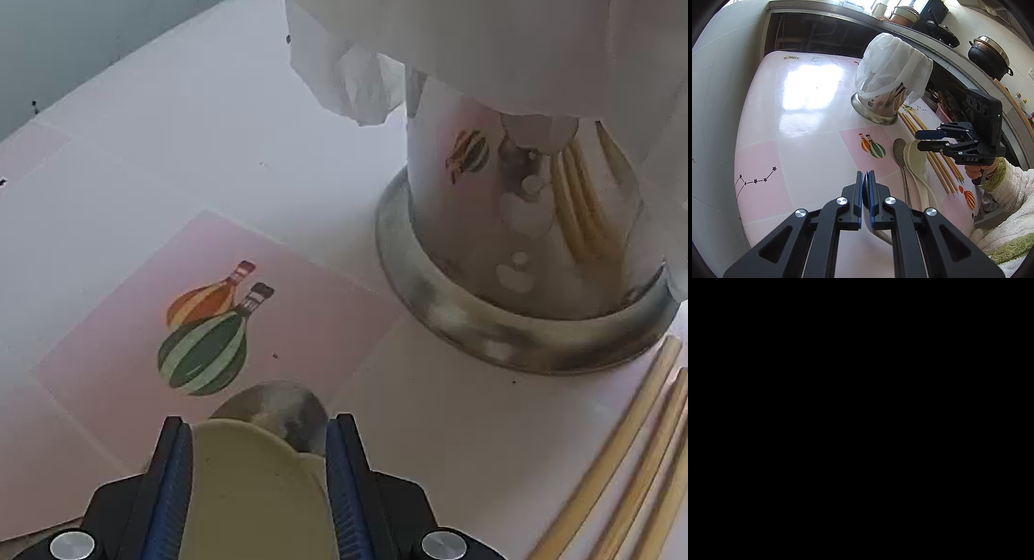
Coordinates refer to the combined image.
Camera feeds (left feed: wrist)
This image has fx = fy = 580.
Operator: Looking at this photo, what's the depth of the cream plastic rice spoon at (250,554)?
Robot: The cream plastic rice spoon at (250,554) sits about 12.0 centimetres away.
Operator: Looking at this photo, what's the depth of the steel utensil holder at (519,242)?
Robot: The steel utensil holder at (519,242) sits about 15.7 centimetres away.
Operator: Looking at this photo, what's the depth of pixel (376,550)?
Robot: Pixel (376,550) sits about 7.7 centimetres away.
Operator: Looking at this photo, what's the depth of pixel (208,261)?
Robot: Pixel (208,261) sits about 21.6 centimetres away.
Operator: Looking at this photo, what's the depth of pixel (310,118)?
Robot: Pixel (310,118) sits about 27.1 centimetres away.
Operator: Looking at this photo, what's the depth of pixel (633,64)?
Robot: Pixel (633,64) sits about 8.8 centimetres away.
